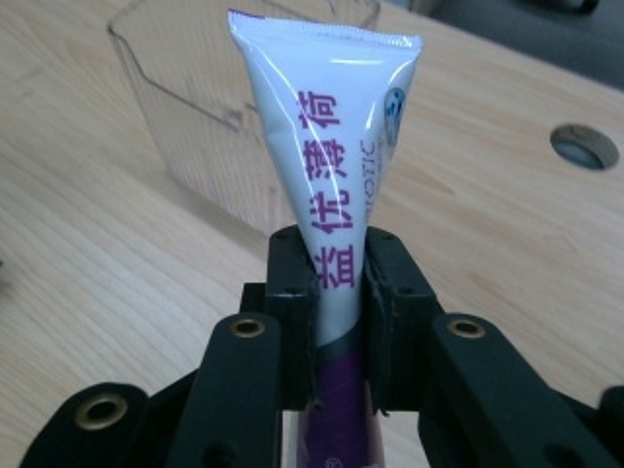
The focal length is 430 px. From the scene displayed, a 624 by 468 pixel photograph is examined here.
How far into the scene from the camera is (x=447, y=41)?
39.6 centimetres

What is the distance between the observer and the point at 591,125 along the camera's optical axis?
0.343 metres

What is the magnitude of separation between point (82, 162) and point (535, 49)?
1536 mm

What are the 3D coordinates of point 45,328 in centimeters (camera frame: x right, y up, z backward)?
(-14.8, -5.3, -22.9)

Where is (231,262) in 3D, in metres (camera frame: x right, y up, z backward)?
(-0.050, -0.017, -0.257)

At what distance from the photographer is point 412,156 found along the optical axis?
1.029ft

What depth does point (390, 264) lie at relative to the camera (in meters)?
0.085

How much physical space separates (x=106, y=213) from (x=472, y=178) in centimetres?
25.3

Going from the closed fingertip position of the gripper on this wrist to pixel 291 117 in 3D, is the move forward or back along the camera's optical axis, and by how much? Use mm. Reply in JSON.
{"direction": "back", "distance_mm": 32}

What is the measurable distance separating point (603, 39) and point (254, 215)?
1.704 m

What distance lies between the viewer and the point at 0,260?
0.249m

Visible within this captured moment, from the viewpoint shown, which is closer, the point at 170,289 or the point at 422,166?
the point at 170,289

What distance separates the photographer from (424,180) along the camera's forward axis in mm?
302

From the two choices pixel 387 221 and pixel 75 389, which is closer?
pixel 75 389

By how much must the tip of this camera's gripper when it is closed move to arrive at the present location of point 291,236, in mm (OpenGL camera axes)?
(-9, 6, 17)

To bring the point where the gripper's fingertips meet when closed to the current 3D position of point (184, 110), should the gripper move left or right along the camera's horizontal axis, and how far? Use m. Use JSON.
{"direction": "left", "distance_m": 0.069}

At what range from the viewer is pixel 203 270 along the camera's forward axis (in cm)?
25.4

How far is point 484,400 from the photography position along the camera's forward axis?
0.055m

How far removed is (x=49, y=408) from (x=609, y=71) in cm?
169.3

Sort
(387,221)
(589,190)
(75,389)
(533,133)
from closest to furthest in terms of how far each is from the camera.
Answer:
(75,389), (387,221), (589,190), (533,133)

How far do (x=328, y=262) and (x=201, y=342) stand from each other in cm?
16.6

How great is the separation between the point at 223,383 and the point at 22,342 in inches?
8.85

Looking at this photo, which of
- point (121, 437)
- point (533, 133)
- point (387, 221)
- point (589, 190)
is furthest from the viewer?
point (533, 133)

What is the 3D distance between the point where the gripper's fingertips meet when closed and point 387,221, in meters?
0.175

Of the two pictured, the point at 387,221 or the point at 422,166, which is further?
the point at 422,166

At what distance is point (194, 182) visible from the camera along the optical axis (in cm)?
27.5

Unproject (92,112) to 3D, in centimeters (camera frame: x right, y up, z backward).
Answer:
(-17.1, 9.5, -32.2)
